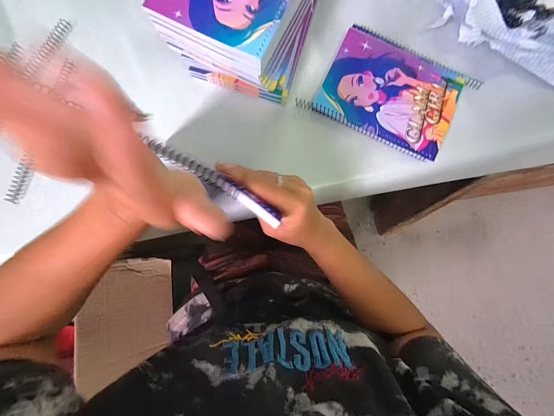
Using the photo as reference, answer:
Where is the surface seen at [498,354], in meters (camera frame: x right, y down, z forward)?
(0.999, 0.660, 1.114)

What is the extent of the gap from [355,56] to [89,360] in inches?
26.55

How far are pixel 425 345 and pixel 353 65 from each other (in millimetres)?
388

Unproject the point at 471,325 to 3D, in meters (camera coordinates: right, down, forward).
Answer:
(0.882, 0.532, 1.125)

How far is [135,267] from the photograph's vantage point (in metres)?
0.50

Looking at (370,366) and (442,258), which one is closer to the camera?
(370,366)

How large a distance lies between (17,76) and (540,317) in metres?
1.88

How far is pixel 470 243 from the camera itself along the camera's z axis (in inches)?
46.77

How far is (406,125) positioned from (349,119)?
85mm

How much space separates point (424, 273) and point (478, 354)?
0.40 meters

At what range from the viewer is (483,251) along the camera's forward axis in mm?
1201

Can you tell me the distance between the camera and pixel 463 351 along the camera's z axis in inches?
42.70

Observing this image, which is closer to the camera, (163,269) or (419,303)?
(163,269)

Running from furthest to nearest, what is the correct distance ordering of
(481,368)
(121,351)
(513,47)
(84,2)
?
(481,368) → (121,351) → (84,2) → (513,47)

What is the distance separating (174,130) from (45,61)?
211 mm

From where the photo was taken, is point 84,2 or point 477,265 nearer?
point 84,2

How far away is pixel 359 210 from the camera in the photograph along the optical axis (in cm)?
118.3

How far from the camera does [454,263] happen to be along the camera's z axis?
117.7cm

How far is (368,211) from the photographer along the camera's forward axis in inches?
46.43

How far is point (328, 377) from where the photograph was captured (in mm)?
227

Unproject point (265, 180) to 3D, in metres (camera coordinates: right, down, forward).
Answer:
(-0.010, -0.025, 0.226)

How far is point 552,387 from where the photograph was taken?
1118 millimetres

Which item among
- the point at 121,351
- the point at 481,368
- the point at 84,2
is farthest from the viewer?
the point at 481,368
